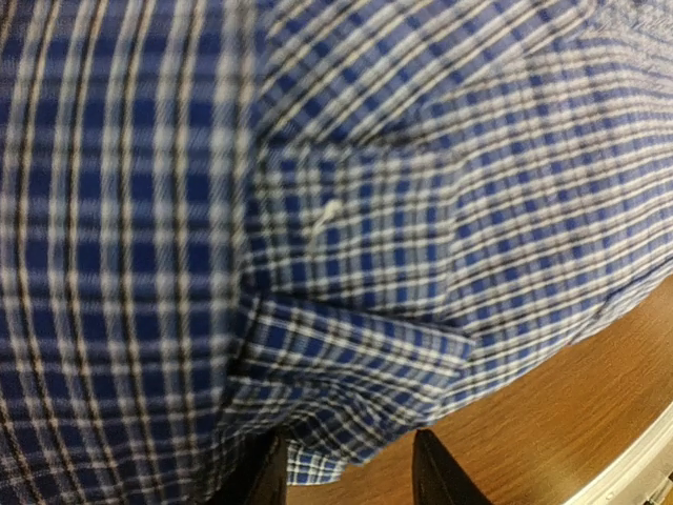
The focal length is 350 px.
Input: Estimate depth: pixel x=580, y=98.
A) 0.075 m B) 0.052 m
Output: A
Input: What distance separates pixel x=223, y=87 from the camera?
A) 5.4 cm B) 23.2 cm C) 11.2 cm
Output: A
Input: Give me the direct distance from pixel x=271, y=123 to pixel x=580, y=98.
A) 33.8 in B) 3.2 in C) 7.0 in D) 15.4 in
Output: B
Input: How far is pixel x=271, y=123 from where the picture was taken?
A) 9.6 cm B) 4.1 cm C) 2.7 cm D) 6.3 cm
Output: D
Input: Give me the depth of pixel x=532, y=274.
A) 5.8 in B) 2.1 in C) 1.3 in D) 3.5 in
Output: D
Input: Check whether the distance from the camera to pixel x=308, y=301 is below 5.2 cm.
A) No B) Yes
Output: A
